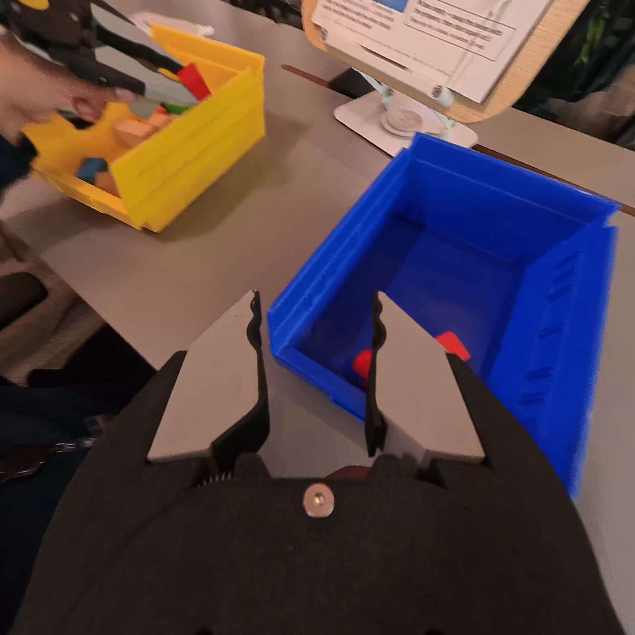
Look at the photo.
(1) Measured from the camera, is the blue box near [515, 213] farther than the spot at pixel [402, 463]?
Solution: Yes.
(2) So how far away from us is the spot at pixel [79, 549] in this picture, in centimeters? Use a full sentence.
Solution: Relative to the camera, the spot at pixel [79, 549] sits at a depth of 5 cm.
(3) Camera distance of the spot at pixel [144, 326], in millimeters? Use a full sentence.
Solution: Relative to the camera, the spot at pixel [144, 326] sits at a depth of 302 mm.
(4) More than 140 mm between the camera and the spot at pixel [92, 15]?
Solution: Yes.
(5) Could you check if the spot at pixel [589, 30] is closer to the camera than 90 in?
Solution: Yes.
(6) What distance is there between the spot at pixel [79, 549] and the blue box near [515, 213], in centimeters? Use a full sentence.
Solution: A string stretched from the spot at pixel [79, 549] to the blue box near [515, 213] would measure 41 cm.
